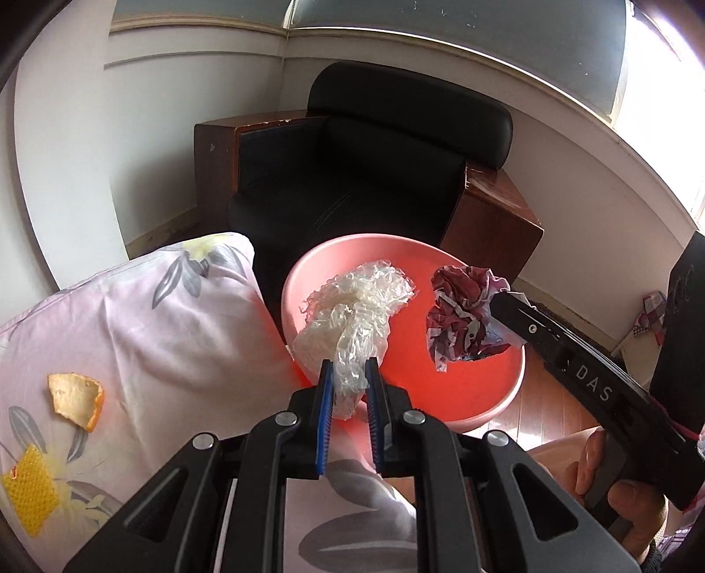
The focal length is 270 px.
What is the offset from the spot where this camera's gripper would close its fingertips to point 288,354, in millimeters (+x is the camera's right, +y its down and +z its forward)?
(-47, 8, 73)

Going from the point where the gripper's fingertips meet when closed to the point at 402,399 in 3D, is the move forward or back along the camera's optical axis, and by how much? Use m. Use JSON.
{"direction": "back", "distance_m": 0.040}

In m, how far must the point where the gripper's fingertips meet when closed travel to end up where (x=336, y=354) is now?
0.02

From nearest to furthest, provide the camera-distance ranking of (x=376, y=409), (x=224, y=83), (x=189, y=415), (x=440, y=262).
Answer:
(x=376, y=409) < (x=189, y=415) < (x=440, y=262) < (x=224, y=83)

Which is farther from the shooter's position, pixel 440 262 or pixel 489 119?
pixel 489 119

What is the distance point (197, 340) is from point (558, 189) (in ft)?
4.28

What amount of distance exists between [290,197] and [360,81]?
0.62m

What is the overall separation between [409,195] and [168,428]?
91.0 cm

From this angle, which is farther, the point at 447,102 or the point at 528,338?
the point at 447,102

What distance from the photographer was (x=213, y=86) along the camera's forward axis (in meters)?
0.78

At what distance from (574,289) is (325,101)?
4.846ft

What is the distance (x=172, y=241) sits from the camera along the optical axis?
0.98 m

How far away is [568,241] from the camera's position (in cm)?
94.9

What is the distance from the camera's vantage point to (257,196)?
26.12 inches

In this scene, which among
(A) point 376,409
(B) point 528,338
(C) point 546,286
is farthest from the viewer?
(C) point 546,286

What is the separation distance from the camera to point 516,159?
864 millimetres

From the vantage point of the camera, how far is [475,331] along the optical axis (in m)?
0.17

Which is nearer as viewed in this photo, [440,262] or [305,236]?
[440,262]

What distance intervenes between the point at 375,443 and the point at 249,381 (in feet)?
0.43

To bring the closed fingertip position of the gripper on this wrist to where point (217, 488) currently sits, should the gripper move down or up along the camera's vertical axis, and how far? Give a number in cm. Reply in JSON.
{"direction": "down", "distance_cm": 1.9}

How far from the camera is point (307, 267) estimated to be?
242mm

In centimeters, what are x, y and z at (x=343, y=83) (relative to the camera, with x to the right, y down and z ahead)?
(-2.6, -84.5, 81.7)

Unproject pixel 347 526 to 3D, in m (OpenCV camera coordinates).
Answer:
(-0.002, 0.138, 0.122)

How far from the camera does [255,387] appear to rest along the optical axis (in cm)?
17.6

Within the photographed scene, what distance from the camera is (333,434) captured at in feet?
0.54

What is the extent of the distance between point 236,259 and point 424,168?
2.568 ft

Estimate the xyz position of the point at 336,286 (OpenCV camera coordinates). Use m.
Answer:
(-0.007, -0.007, 0.145)
